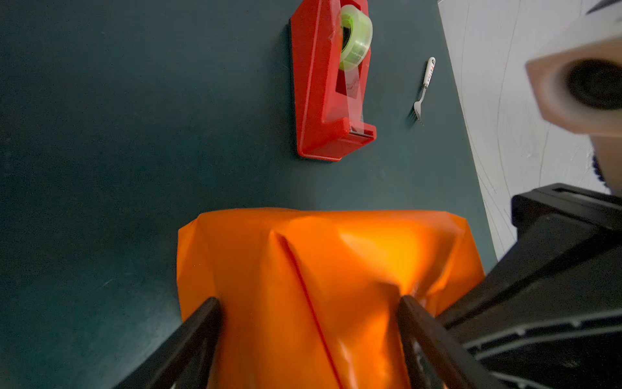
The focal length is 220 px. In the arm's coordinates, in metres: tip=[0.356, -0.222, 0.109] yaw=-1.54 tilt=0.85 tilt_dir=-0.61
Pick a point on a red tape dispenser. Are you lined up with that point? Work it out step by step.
Red tape dispenser: pixel (331, 25)
Where the gripper would land if lowered vertically: (305, 314)
Error right in the picture ≈ 0.056 m
Error up in the picture ≈ 0.201 m
Picture right, in the arm's axes = (cos(yaw), sin(yaw)) = (cos(-1.54), sin(-1.54)) = (0.031, -1.000)
Picture up, in the arm's axes = (-sin(yaw), cos(yaw)) = (1.000, 0.031)
Move = error right × picture right + error up × picture up = 0.056 × (0.031, -1.000) + 0.201 × (1.000, 0.031) = (0.203, -0.050) m
Goal = tip + move = (0.356, -0.222) + (0.203, -0.050) = (0.559, -0.272) m
Distance to move = √(0.203² + (-0.050)²) = 0.209 m
Lined up (within 0.02 m)? 0.209 ≥ 0.02, so no
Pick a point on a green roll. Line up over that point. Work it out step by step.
Green roll: pixel (357, 27)
Where the gripper would land if lowered vertically: (305, 314)
Error right in the picture ≈ 0.073 m
Error up in the picture ≈ 0.196 m
Picture right, in the arm's axes = (cos(yaw), sin(yaw)) = (cos(-1.54), sin(-1.54)) = (0.031, -1.000)
Picture up, in the arm's axes = (-sin(yaw), cos(yaw)) = (1.000, 0.031)
Move = error right × picture right + error up × picture up = 0.073 × (0.031, -1.000) + 0.196 × (1.000, 0.031) = (0.198, -0.067) m
Goal = tip + move = (0.356, -0.222) + (0.198, -0.067) = (0.554, -0.289) m
Distance to move = √(0.198² + (-0.067)²) = 0.209 m
Lined up to begin with (within 0.02 m)? 0.209 ≥ 0.02, so no
